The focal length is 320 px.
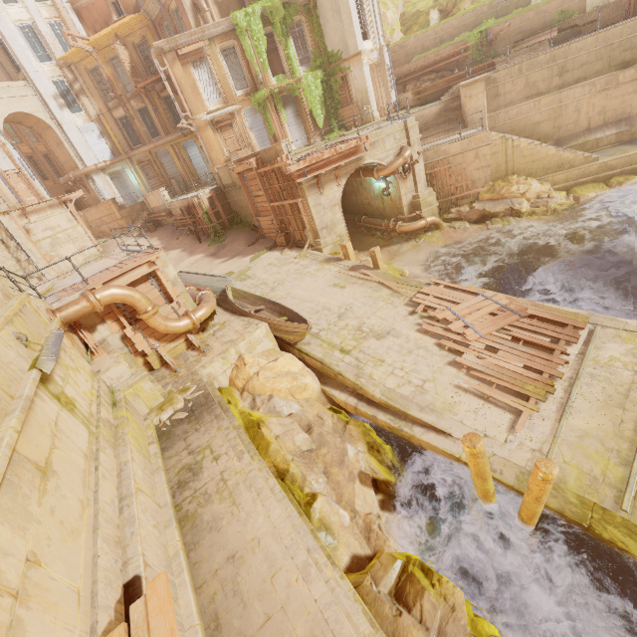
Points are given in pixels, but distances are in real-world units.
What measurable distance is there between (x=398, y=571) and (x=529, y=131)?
79.4 ft

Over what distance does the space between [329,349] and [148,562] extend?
7.91 metres

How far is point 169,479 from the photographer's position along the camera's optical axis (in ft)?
22.1

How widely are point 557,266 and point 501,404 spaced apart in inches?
378

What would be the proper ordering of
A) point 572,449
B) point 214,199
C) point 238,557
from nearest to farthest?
point 238,557 < point 572,449 < point 214,199

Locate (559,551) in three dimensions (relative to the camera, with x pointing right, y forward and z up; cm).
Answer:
(501, 661, -484)

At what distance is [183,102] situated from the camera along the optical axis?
75.9 feet

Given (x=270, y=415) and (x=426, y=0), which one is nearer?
(x=270, y=415)

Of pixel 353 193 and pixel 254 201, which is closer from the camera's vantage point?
pixel 254 201

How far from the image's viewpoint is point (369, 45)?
943 inches

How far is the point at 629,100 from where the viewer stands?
18.1 m

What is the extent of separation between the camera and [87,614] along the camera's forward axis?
10.6ft

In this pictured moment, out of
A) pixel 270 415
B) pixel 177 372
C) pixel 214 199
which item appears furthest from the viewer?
pixel 214 199

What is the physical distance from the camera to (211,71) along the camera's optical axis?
23.1 meters

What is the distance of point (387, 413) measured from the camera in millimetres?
9422

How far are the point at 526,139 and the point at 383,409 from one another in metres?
17.9

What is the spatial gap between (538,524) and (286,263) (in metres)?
14.5

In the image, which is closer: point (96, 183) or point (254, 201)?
point (254, 201)

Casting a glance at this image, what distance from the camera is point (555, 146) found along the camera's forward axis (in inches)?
722

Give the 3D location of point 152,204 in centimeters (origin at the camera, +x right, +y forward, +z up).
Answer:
(-1467, 2819, 1009)

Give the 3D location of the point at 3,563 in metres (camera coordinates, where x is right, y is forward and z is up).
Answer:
(-2.72, 2.75, -2.12)

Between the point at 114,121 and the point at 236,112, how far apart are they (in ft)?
48.8

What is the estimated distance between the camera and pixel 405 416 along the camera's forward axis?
30.1 feet
